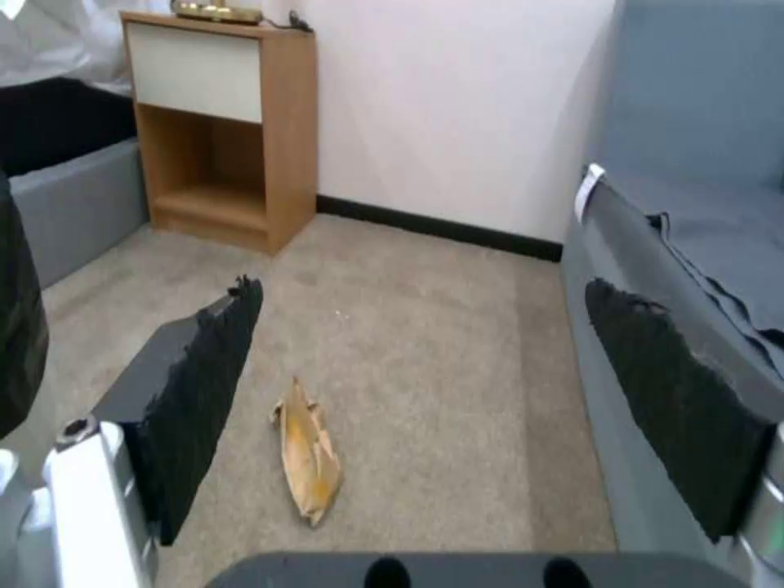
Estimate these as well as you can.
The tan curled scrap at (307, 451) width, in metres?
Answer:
0.076 metres
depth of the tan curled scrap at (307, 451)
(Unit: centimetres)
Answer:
58.5 centimetres
